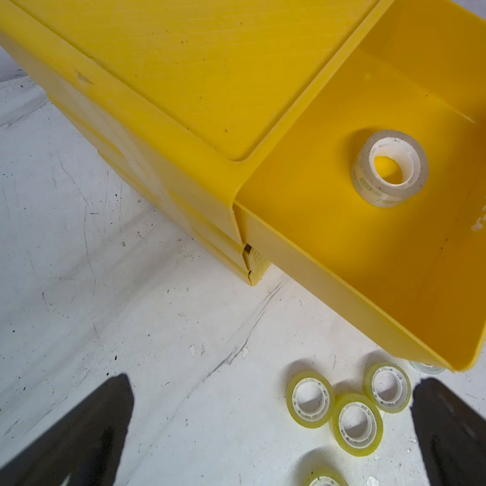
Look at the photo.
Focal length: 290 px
[request] How wide is the yellow-green tape roll at pixel (356, 417), for grasping purposes?
[reply] 1.9 in
